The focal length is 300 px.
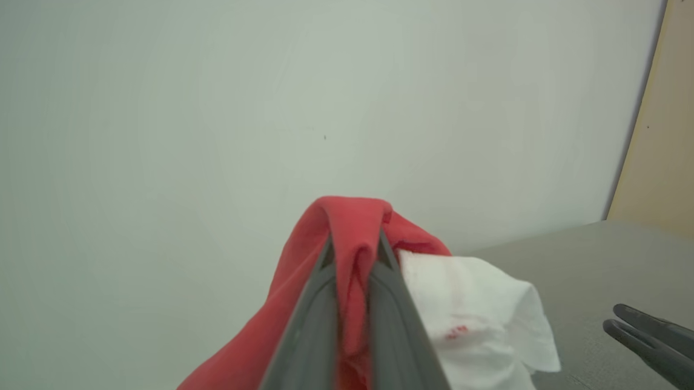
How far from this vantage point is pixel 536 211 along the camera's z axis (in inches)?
39.18

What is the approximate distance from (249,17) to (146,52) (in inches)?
6.53

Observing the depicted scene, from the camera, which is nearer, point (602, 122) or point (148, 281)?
point (148, 281)

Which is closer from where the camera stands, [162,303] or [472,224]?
[162,303]

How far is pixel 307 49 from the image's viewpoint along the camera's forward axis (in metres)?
0.543

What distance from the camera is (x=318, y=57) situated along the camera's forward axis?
1.817 feet

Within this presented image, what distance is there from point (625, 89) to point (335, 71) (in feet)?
3.848

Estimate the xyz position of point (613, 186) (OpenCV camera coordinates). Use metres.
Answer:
(1.151, -0.038, 1.191)

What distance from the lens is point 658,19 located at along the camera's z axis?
39.02 inches

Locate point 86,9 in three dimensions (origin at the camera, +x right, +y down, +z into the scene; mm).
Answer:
(-356, -255, 397)

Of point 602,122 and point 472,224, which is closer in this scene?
point 472,224

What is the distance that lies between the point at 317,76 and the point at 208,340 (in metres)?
0.571

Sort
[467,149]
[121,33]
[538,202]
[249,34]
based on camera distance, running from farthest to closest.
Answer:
1. [538,202]
2. [467,149]
3. [249,34]
4. [121,33]

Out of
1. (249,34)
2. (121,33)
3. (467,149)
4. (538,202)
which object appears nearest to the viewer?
(121,33)

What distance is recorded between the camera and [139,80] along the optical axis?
1.453 ft

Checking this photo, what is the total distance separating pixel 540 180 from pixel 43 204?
1.228 m

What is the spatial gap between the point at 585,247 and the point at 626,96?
750 millimetres

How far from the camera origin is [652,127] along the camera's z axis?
96.6 centimetres

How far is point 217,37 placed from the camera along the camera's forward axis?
0.477 metres

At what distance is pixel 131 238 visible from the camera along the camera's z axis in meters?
0.480

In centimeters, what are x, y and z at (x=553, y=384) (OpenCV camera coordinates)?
(29.8, 27.2, 37.8)

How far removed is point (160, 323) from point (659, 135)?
1.568 meters

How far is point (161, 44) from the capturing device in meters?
0.446
